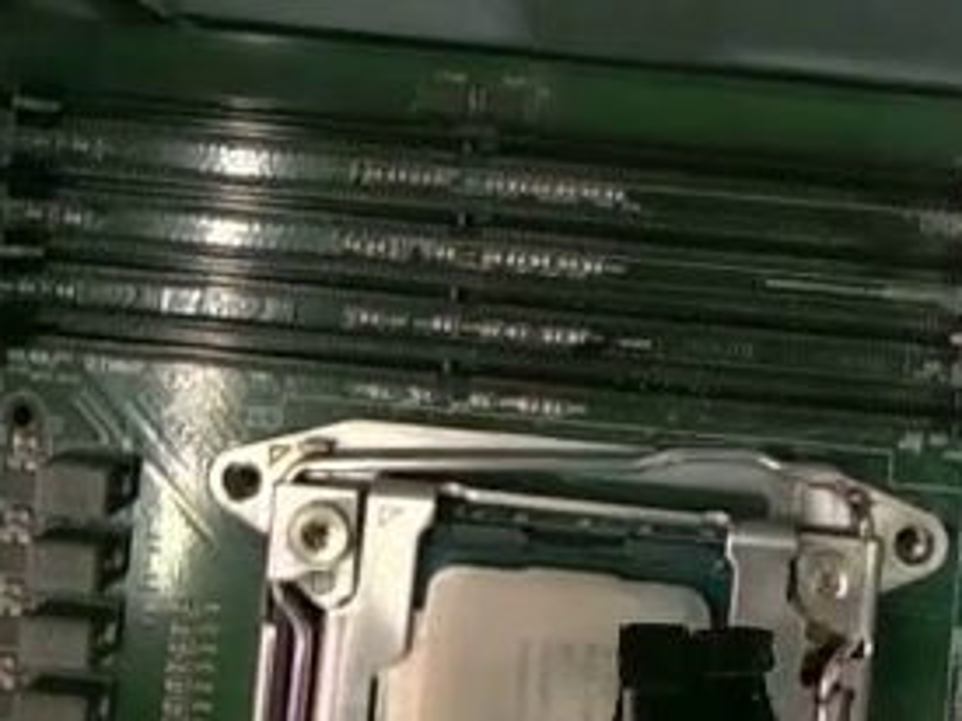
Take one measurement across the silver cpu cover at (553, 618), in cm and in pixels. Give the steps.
Physical span ≈ 8.3 cm
Edges: (262, 623), (874, 614)
Apparent span = √((874 - 262)² + (623 - 614)²) = 612 px
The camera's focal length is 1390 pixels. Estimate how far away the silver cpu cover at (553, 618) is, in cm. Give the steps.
Depth = focal length × physical span / apparent span = 1390 × 8.3 / 612 = 18.9 cm
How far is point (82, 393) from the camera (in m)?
0.194
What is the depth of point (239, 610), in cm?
19.2
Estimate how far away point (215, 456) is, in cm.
19.2
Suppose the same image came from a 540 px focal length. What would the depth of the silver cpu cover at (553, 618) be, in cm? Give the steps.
Depth = focal length × physical span / apparent span = 540 × 8.3 / 612 = 7.3 cm
